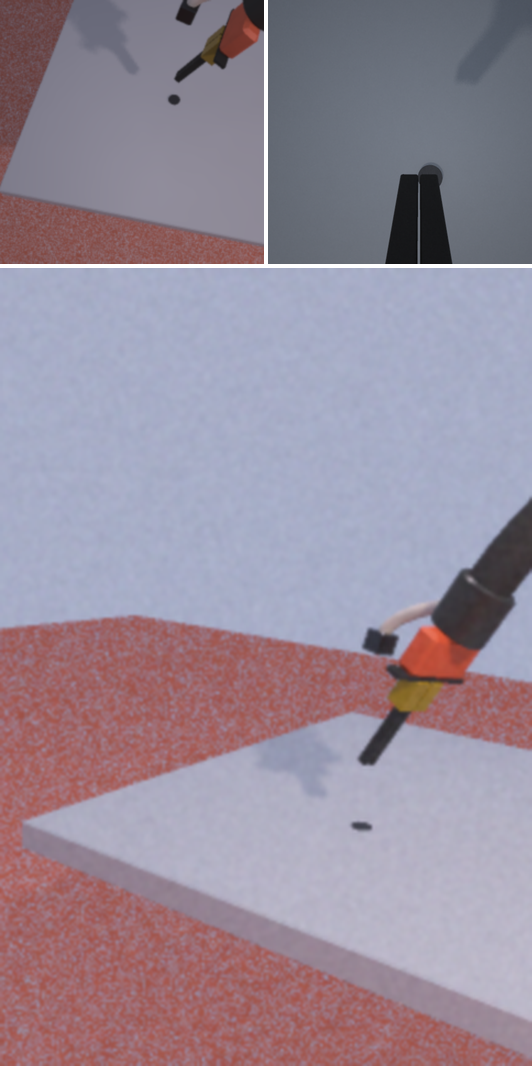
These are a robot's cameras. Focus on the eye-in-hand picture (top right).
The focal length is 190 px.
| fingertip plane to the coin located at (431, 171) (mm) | 62 |
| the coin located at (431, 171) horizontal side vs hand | right |
